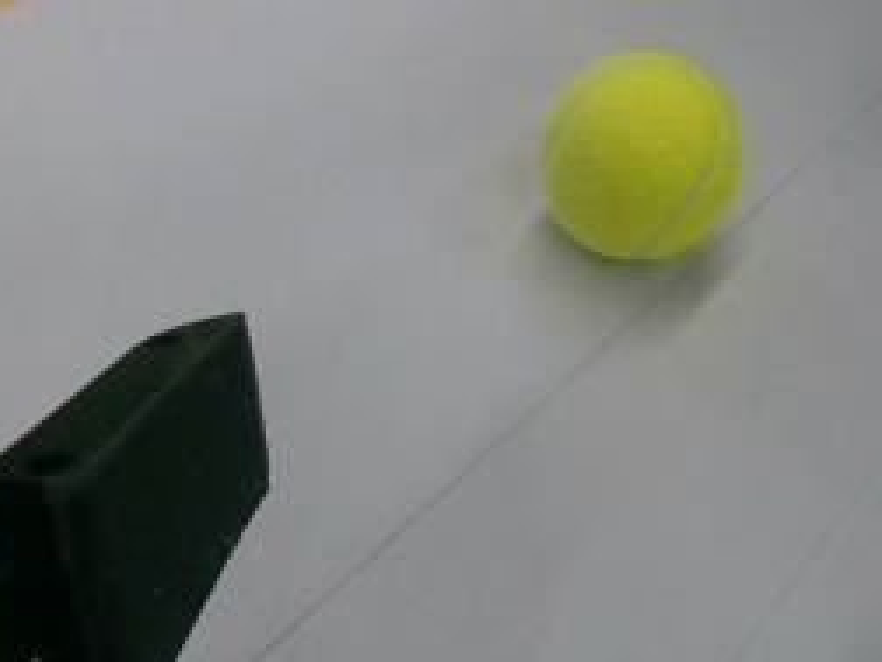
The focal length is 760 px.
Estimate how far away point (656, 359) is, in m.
0.254
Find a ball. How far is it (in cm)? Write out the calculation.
Pixel: (642, 152)
Edges: (640, 50), (640, 260)
Size in the image = 260 - 50 = 210 px
Actual size ≈ 6.4 cm
Distance = focal length * actual size / size in the image = 760 * 6.4 / 210 = 23.2 cm
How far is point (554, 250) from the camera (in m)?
0.275
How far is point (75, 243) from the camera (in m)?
0.259
